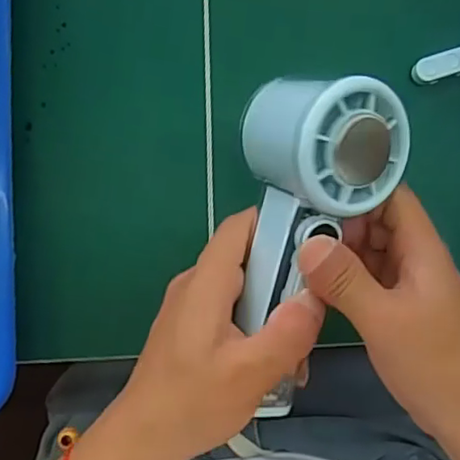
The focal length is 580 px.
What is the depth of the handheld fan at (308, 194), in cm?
26.7
